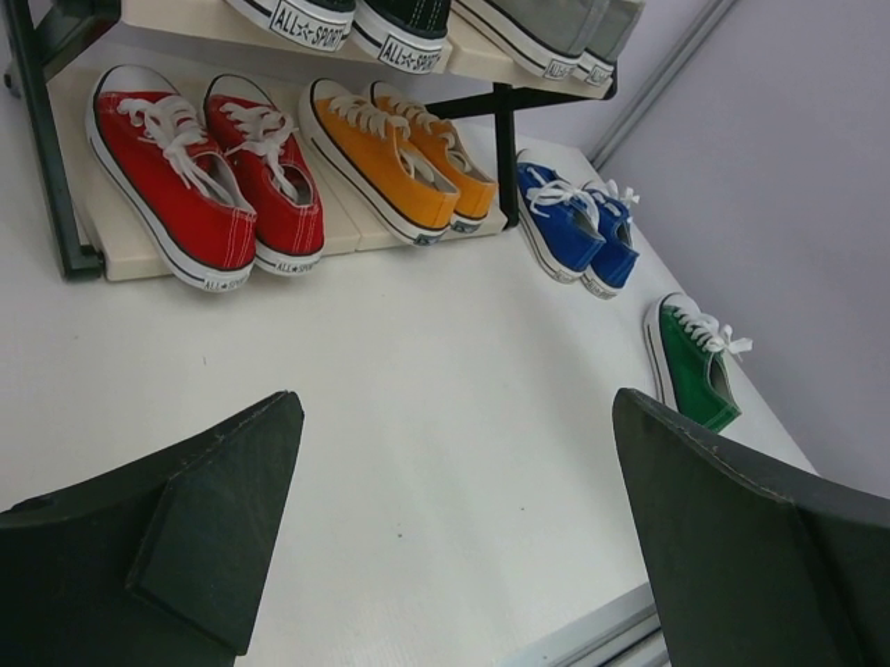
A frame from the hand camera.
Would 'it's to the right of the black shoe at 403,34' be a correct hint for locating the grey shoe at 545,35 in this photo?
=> yes
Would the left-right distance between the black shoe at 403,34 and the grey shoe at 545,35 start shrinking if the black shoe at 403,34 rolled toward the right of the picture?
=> yes
